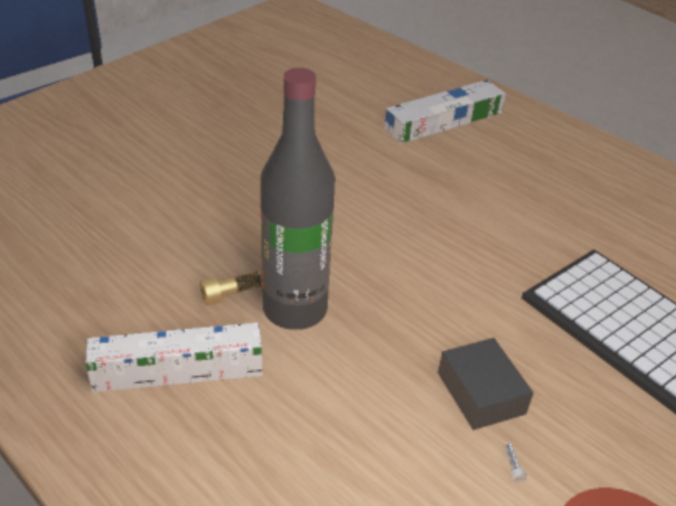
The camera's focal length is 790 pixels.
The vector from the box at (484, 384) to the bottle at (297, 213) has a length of 25.2 cm.
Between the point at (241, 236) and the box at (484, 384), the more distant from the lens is the point at (241, 236).
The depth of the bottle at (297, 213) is 78.0 cm.
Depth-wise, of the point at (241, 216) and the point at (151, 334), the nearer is the point at (151, 334).
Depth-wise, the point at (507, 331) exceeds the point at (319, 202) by 13.0 cm.
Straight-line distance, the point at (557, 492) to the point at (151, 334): 42.5 cm.
